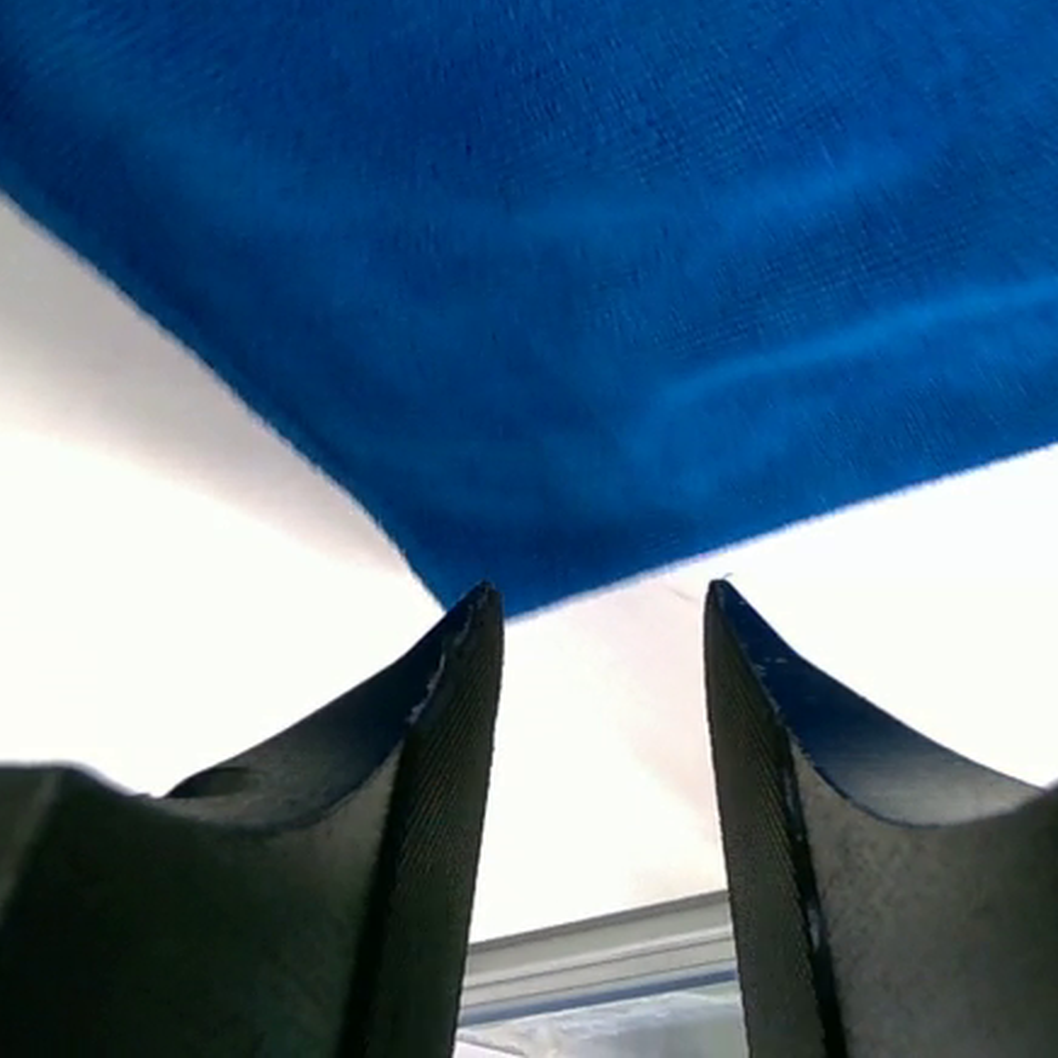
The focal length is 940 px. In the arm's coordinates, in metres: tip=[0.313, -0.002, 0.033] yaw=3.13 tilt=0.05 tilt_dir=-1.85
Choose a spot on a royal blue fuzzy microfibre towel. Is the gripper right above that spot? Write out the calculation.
Royal blue fuzzy microfibre towel: at (636, 231)
Where the gripper would land: (588, 489)
Offset right in the picture ~ 0.007 m
Offset up in the picture ~ 0.051 m
Picture right, in the arm's axes = (cos(yaw), sin(yaw)) = (cos(3.13), sin(3.13)) = (-1.000, 0.012)
Picture up, in the arm's axes = (-sin(yaw), cos(yaw)) = (-0.012, -1.000)
Move = offset right * picture right + offset up * picture up = 0.007 * (-1.000, 0.012) + 0.051 * (-0.012, -1.000) = (-0.008, -0.051) m
Target = tip + move = (0.313, -0.002) + (-0.008, -0.051) = (0.305, -0.053) m
Length of the move = sqrt((-0.008)**2 + (-0.051)**2) = 0.052 m
Lined up (within 0.02 m)? 0.052 >= 0.02, so no
